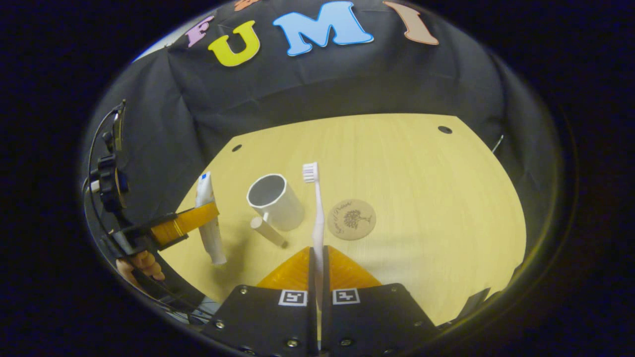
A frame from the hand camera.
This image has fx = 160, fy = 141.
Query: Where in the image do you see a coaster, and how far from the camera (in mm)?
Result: (351, 219), 263 millimetres
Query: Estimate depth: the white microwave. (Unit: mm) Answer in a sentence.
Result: I don't see a white microwave.
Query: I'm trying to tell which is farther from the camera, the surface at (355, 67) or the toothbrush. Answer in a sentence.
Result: Between the toothbrush and the surface at (355, 67), the one that lies farther from the camera is the surface at (355, 67).
